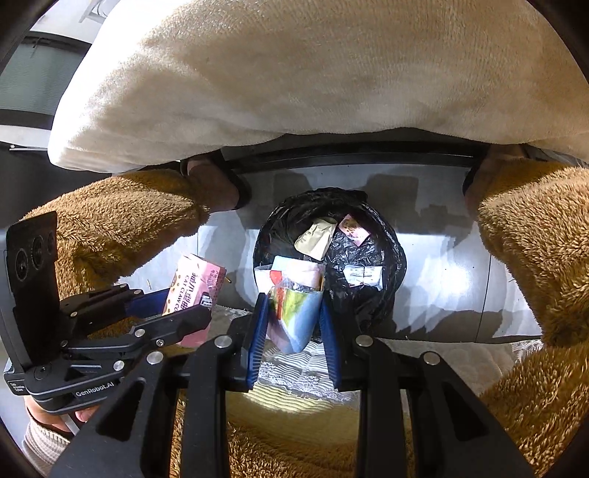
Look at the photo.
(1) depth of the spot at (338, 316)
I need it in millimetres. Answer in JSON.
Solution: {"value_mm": 97}
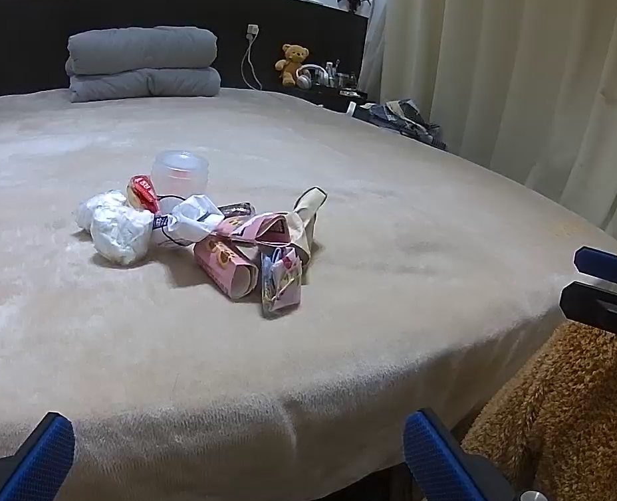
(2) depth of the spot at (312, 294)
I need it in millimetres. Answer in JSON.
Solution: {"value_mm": 371}
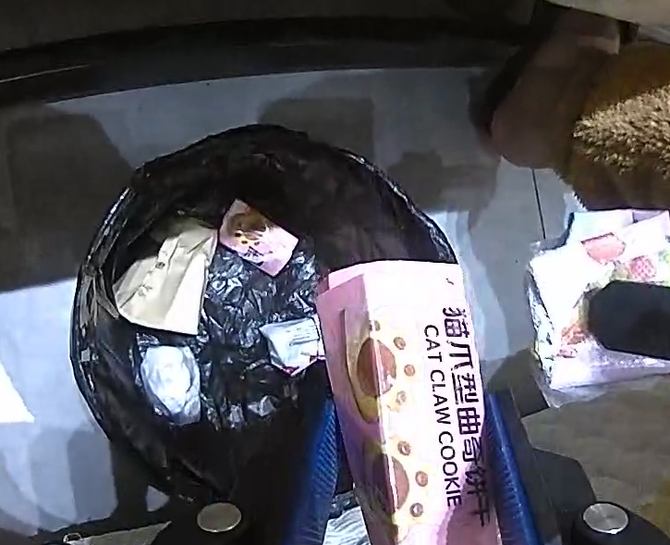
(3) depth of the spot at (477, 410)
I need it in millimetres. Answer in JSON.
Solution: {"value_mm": 108}
